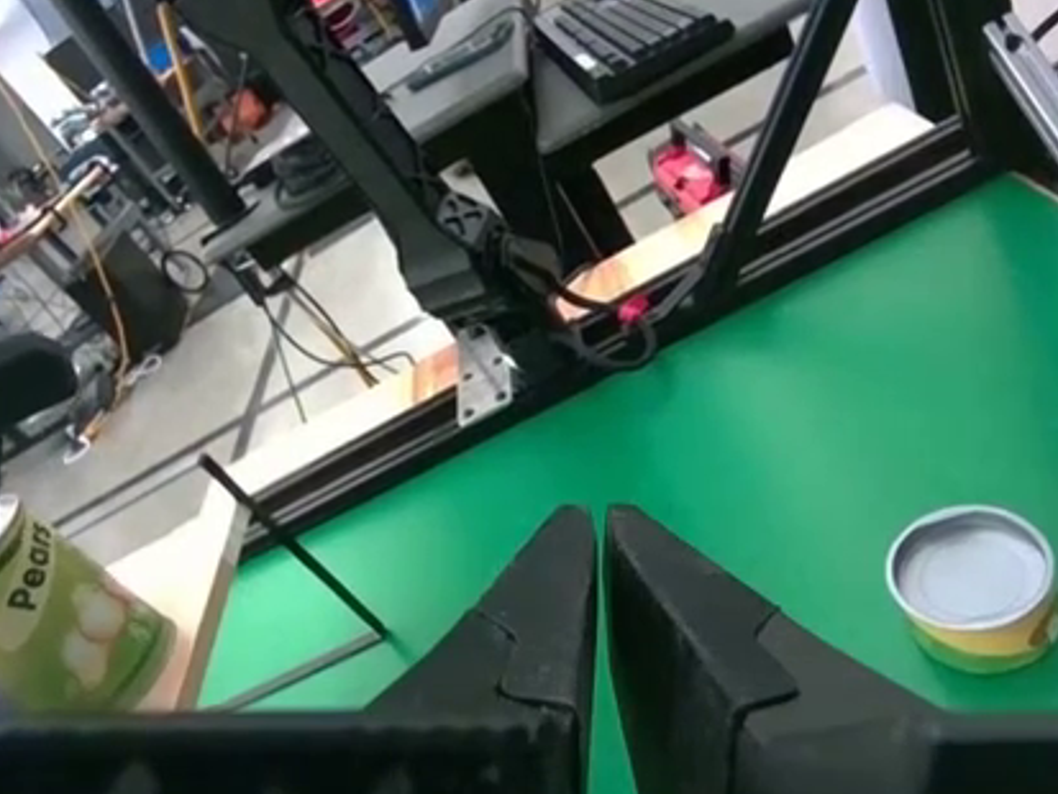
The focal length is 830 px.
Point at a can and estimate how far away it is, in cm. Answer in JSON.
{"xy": [972, 562], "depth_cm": 34.9}
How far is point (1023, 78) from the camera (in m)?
0.50
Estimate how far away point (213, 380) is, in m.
3.40
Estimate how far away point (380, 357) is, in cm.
266.4
